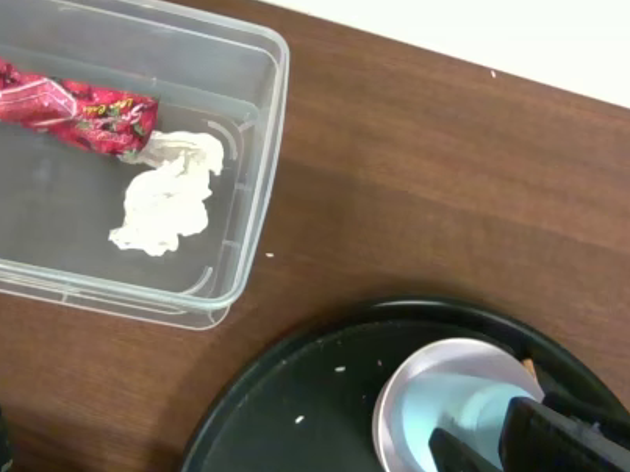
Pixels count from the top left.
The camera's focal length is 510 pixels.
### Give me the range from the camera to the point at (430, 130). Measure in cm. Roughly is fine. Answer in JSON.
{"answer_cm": 46}

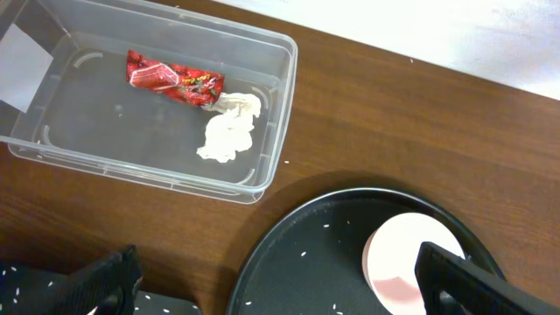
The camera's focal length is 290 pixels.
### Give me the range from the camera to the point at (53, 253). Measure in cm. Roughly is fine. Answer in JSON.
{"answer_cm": 33}

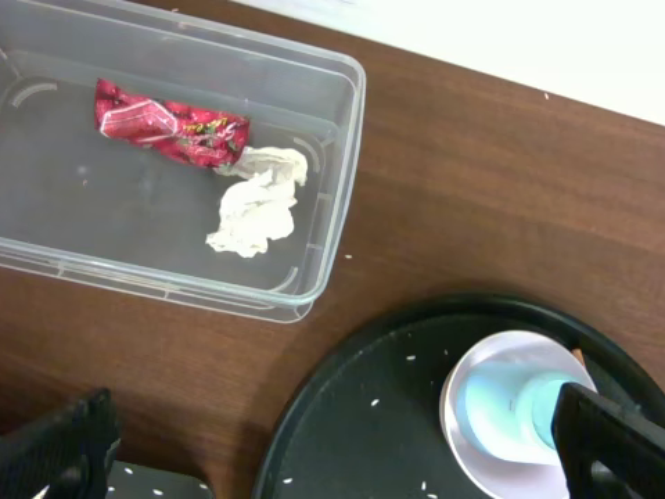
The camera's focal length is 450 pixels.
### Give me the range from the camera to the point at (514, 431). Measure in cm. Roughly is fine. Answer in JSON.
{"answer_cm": 31}

